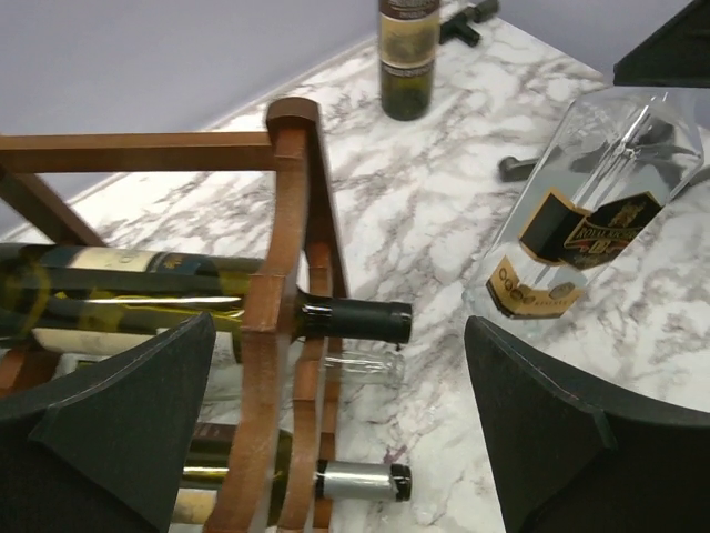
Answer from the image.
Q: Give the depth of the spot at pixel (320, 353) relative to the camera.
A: 11.6 inches
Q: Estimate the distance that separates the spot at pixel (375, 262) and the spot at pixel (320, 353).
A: 8.5 inches
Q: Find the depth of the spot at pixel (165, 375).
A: 4.4 inches
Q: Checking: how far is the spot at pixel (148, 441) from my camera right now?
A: 4.0 inches
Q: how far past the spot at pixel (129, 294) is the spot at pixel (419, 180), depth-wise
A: 11.1 inches
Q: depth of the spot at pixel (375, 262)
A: 19.5 inches
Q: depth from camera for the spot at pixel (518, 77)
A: 25.4 inches
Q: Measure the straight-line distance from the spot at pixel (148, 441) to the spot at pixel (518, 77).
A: 27.5 inches
